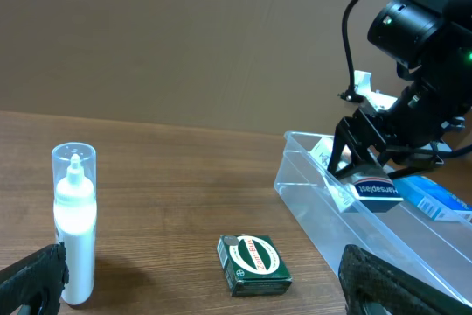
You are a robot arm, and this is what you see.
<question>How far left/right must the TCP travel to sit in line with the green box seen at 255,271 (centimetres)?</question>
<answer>That's 5 centimetres right.</answer>
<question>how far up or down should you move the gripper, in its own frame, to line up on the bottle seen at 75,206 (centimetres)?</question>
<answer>It's 5 centimetres down in the gripper's frame.</answer>
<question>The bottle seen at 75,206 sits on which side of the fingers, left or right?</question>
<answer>Left!</answer>
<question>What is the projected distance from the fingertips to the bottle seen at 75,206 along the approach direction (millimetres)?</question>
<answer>Approximately 93 millimetres.</answer>
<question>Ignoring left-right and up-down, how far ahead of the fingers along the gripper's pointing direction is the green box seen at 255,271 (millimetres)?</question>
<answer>136 millimetres from the fingertips.</answer>
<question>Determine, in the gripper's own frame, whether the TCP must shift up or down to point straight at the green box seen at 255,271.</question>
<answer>Move the gripper down.</answer>
